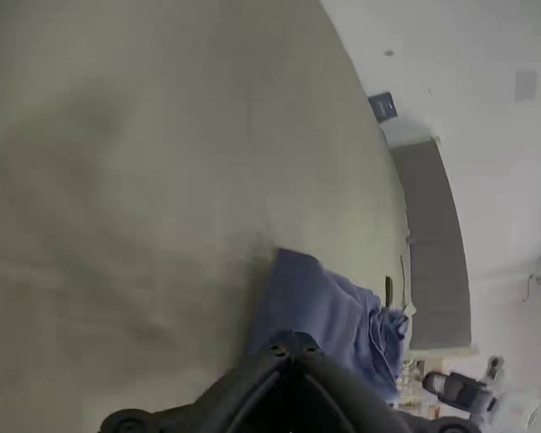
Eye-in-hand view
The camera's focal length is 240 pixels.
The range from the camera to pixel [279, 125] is 19 cm.
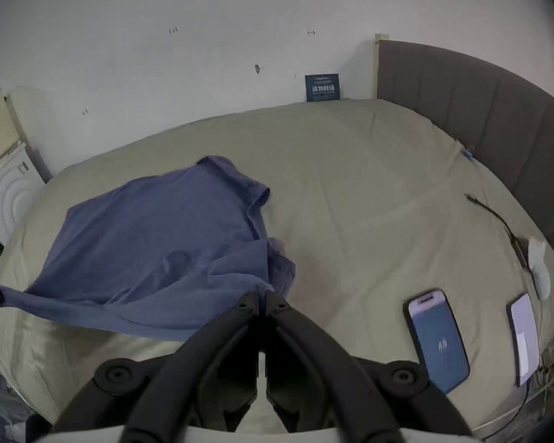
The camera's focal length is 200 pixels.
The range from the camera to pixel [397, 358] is 19 cm.
